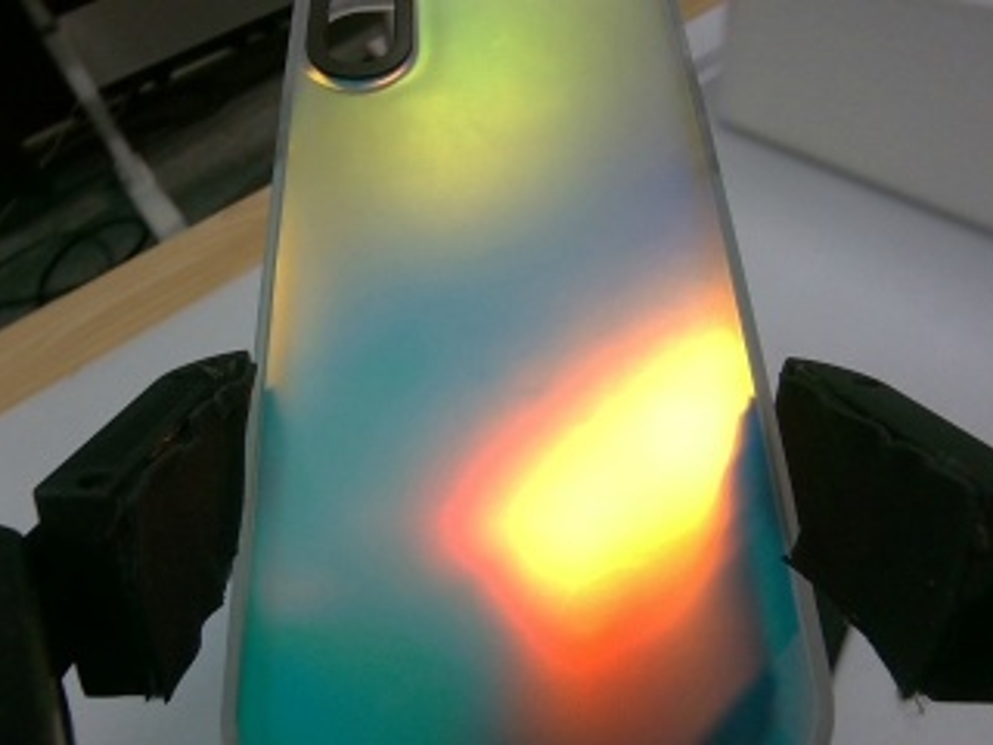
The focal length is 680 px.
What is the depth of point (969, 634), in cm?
6.7
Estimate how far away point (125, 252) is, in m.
1.50
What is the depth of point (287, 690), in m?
0.08
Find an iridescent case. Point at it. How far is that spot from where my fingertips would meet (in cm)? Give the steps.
Where the fingertips would meet: at (507, 418), depth ≈ 11.4 cm
Iridescent case: at (516, 582), depth ≈ 8.4 cm
Ahead = object depth - fingertip depth = 8.4 - 11.4 = -3.0 cm
Right of the fingertips ≈ -0.1 cm
Down from the fingertips ≈ 1.8 cm
Distance = √(ahead² + right² + down²) = √((-3.0)² + (-0.1)² + 1.8²) = 3.5 cm
